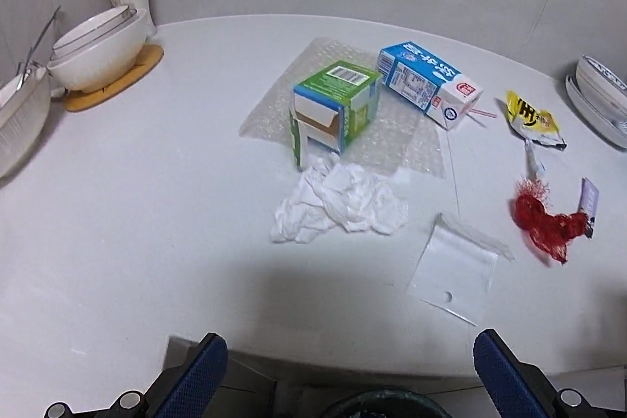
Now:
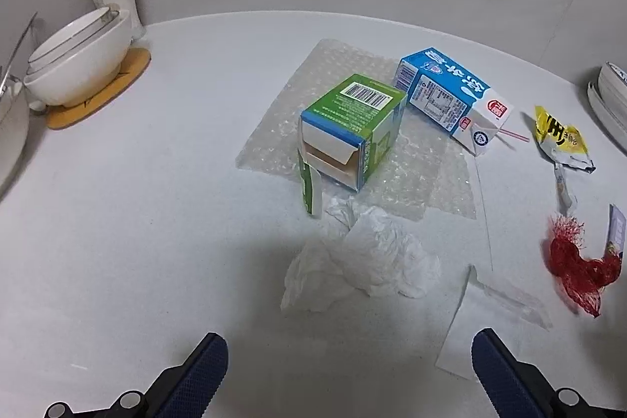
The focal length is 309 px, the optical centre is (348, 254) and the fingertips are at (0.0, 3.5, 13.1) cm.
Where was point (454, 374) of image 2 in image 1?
[423, 300]
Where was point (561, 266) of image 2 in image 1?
[528, 221]
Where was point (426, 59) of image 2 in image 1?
[403, 50]
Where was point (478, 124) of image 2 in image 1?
[447, 101]
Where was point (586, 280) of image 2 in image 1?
[553, 234]
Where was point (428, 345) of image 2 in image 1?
[399, 275]
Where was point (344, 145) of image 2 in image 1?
[327, 110]
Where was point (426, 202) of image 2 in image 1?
[398, 162]
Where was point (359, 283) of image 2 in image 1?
[337, 217]
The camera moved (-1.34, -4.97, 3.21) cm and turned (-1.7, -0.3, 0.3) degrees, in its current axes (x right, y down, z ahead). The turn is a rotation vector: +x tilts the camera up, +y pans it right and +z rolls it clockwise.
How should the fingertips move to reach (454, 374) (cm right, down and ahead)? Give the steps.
In image 1: (423, 300)
Lens distortion: too large to triangulate
Depth ≈ 17.7 cm
Right of the camera ≈ 6.7 cm
Down from the camera ≈ 7.6 cm
Offset = (right, down, depth) - fingertips = (6.7, 7.6, 17.7) - (0.0, 3.5, 13.1) = (6.7, 4.1, 4.6) cm
Would the fingertips close on that exact spot? no
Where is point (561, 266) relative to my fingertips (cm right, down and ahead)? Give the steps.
In image 1: (528, 221)
Lens distortion: too large to triangulate
Depth ≈ 20.9 cm
Right of the camera ≈ 17.4 cm
Down from the camera ≈ 1.0 cm
Offset = (right, down, depth) - fingertips = (17.4, 1.0, 20.9) - (0.0, 3.5, 13.1) = (17.4, -2.5, 7.8) cm
Would the fingertips close on that exact spot? no
